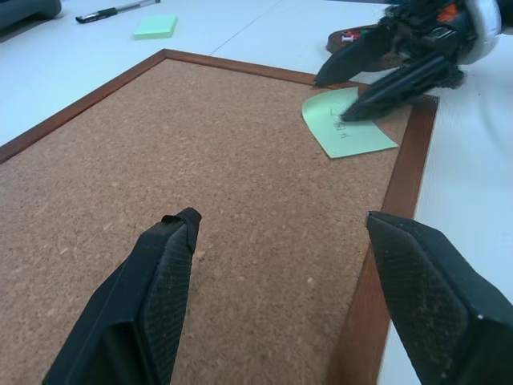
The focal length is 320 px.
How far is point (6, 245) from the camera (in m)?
0.177
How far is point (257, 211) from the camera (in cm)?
18.5
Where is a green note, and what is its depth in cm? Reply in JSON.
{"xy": [159, 26], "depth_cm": 43.3}
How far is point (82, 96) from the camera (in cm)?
29.1
